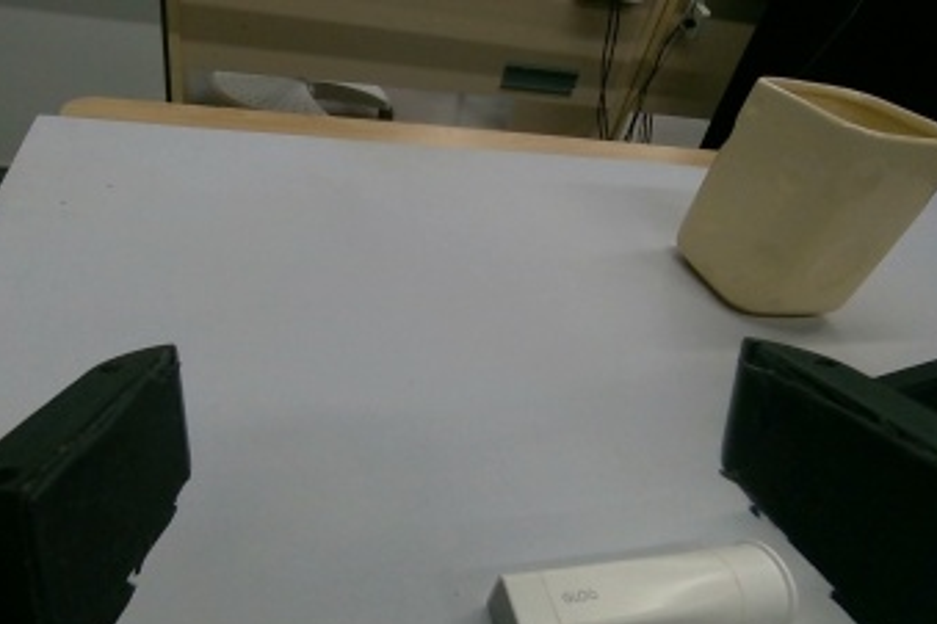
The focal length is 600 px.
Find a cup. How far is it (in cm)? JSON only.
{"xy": [816, 194], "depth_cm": 29.0}
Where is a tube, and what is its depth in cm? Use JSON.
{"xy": [642, 603], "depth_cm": 17.0}
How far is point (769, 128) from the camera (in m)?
0.306
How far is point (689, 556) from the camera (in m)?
0.183
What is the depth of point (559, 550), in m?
0.201
